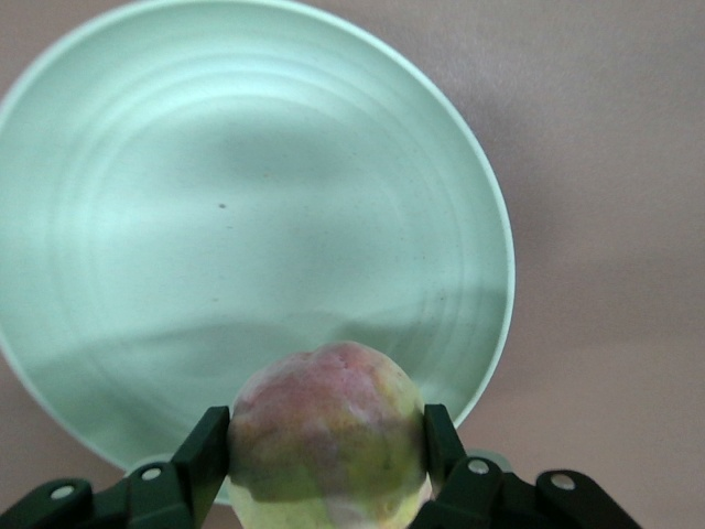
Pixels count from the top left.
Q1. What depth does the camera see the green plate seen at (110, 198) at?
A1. 0.188m

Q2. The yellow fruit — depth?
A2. 0.136m

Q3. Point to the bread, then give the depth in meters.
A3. not in frame

